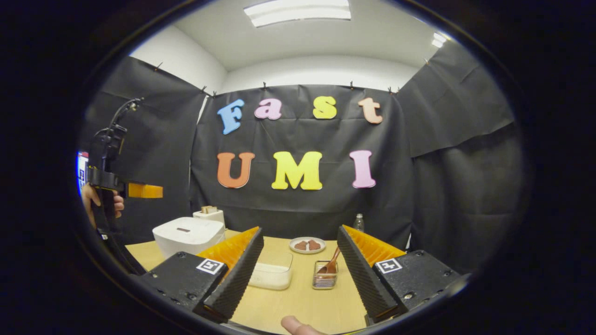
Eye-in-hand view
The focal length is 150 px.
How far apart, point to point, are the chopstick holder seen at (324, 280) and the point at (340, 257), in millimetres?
311 mm

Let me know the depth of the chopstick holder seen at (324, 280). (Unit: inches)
13.5 in

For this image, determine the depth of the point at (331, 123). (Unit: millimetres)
1120 mm

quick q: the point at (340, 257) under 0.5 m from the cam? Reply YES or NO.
NO

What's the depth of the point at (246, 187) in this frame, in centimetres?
103.7 cm

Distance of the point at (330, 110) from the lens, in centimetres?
114.5 cm

